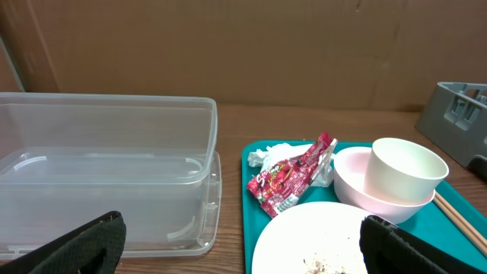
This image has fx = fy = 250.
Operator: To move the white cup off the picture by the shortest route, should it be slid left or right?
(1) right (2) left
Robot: (1)
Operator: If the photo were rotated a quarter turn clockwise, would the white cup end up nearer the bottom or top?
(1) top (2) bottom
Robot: (2)
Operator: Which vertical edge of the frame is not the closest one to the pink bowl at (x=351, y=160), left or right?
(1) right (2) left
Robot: (2)
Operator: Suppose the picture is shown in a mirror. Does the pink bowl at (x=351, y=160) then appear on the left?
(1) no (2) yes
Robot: (2)
